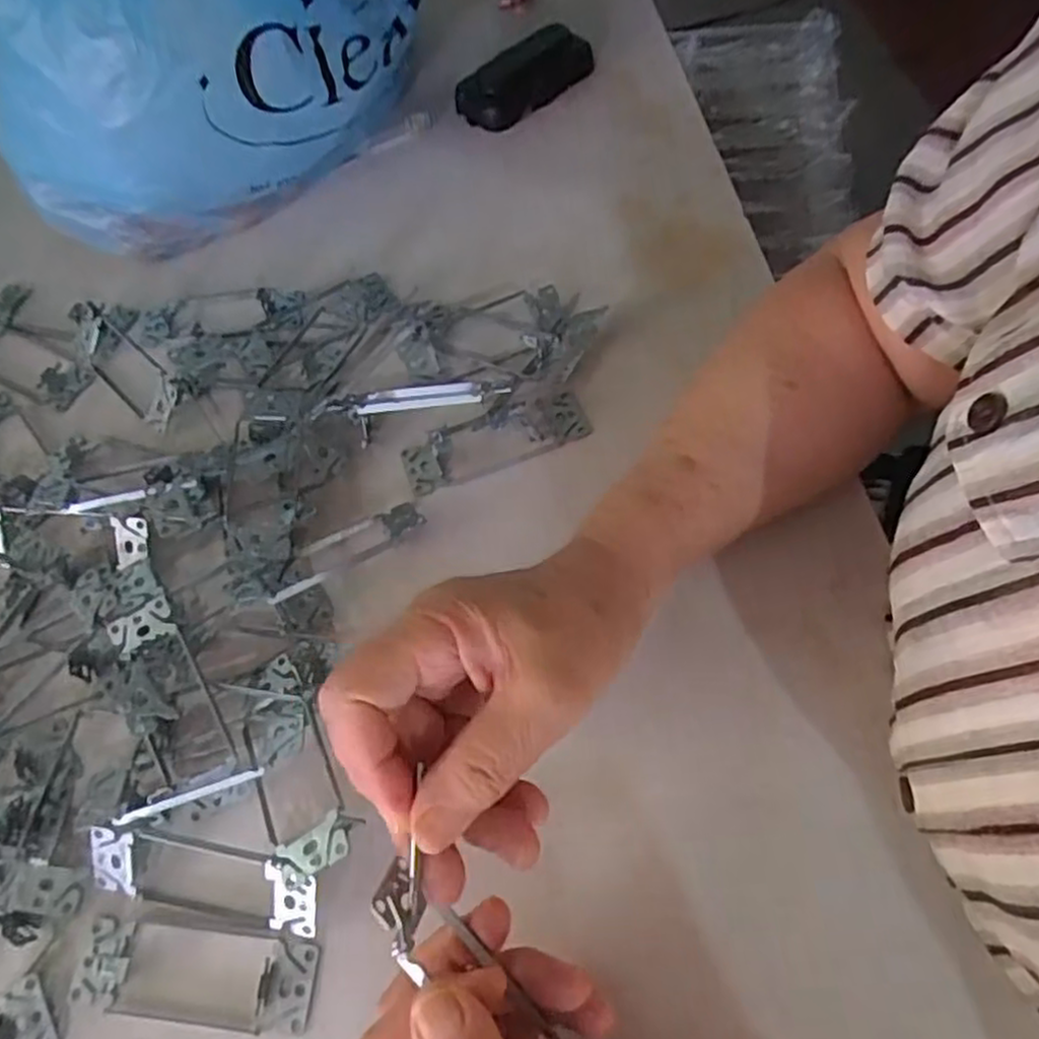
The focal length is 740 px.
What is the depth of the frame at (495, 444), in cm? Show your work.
Endpoints: (405, 473), (581, 405)
Physical size ≈ 10.8 cm
Size in pixels = √((581 - 405)² + (473 - 405)²) = 189 px
Distance = focal length · physical size / size in pixels = 740 · 10.8 / 189 = 42.3 cm
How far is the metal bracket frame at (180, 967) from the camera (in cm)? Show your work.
Endpoints: (79, 963), (314, 992)
Physical size ≈ 10.1 cm
Size in pixels = √((314 - 79)² + (992 - 963)²) = 237 px
Distance = focal length · physical size / size in pixels = 740 · 10.1 / 237 = 31.5 cm
